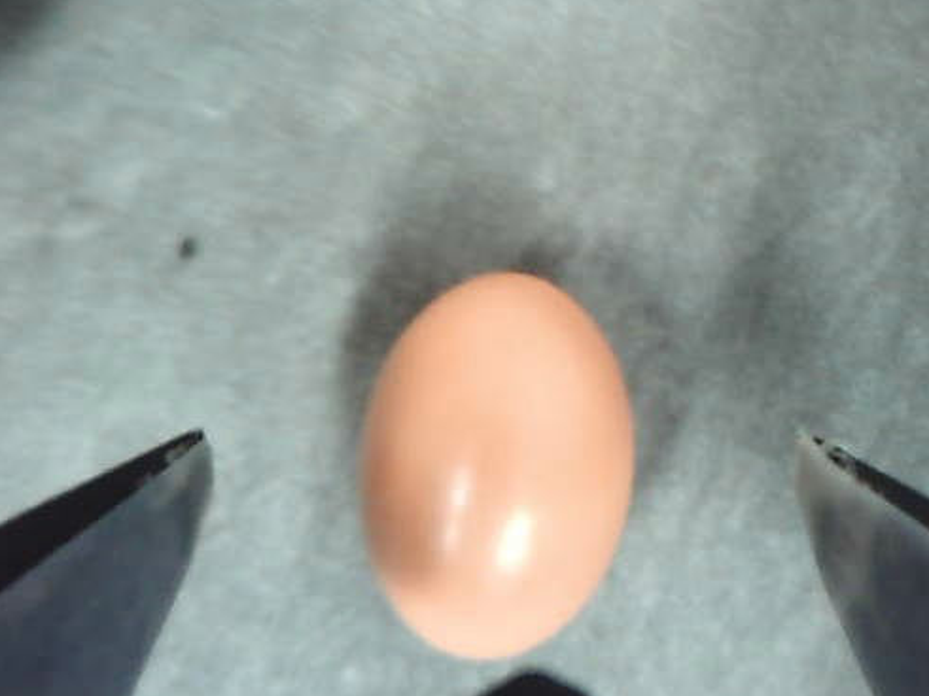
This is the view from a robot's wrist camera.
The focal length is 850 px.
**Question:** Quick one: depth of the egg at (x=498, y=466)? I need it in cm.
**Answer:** 11.9 cm.

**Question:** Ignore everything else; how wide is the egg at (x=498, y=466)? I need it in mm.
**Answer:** 42 mm.

